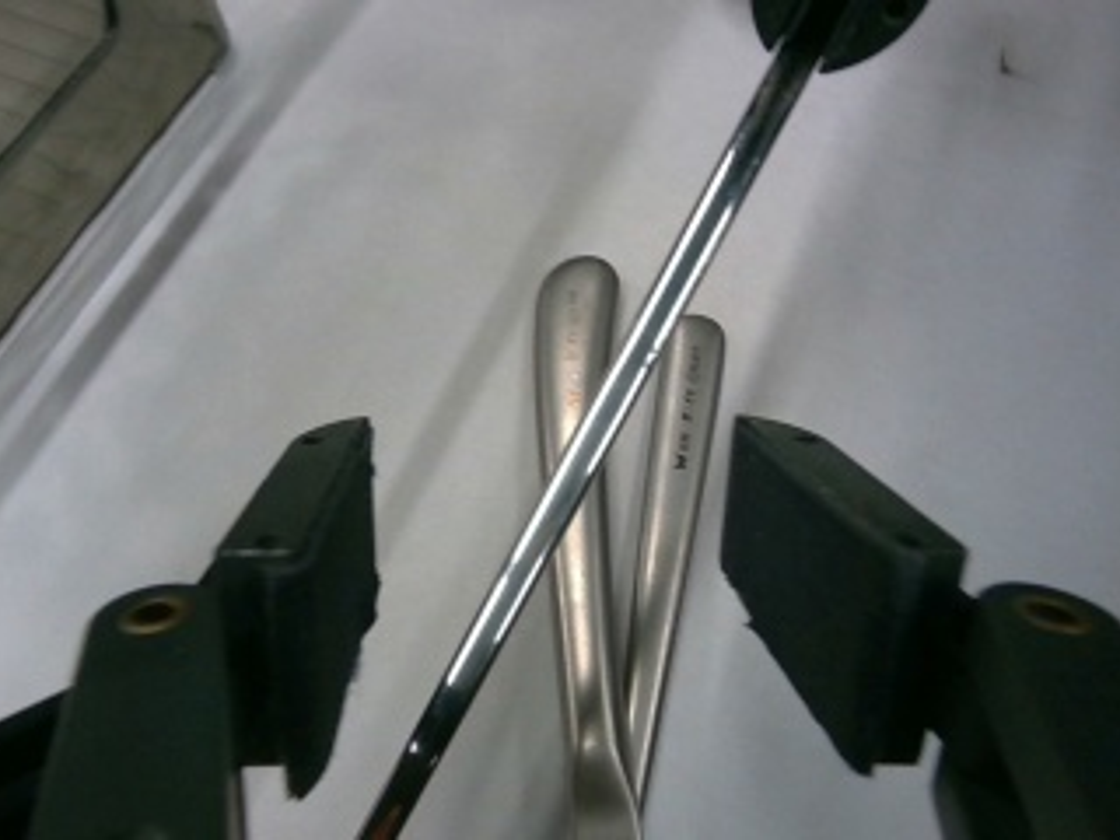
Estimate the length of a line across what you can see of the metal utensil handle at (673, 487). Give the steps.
Real size ≈ 9.6 cm
Edges: (632, 781), (698, 316)
Apparent size = sqrt((698 - 632)^2 + (781 - 316)^2) = 470 px
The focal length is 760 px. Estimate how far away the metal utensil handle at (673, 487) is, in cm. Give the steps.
Depth = focal length * real size / apparent size = 760 * 9.6 / 470 = 15.5 cm
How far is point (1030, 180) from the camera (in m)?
0.183
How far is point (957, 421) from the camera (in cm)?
15.9
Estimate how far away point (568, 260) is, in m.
0.176
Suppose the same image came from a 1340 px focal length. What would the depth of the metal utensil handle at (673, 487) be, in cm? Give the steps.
Depth = focal length * real size / apparent size = 1340 * 9.6 / 470 = 27.4 cm
